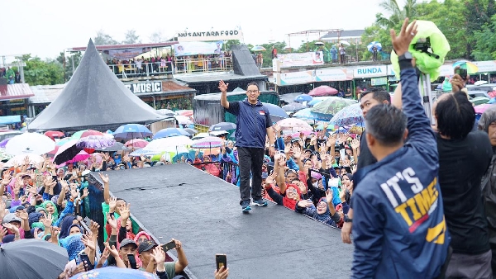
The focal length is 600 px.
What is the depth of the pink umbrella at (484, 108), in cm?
1279.3
